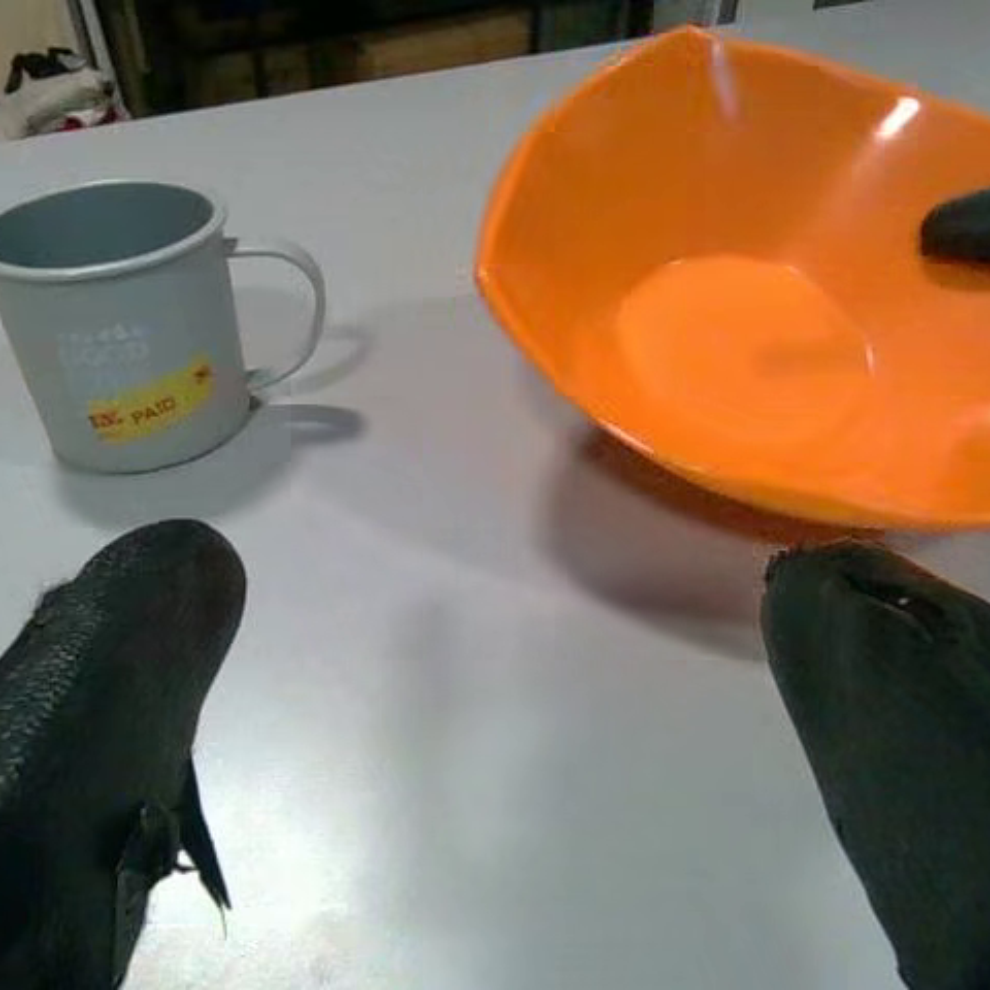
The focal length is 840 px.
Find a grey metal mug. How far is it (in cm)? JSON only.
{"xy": [108, 273], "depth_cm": 24.1}
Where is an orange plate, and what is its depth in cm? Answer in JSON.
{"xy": [700, 258], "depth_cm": 33.0}
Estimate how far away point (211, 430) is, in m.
0.300
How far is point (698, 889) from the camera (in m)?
0.184
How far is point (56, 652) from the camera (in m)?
0.068
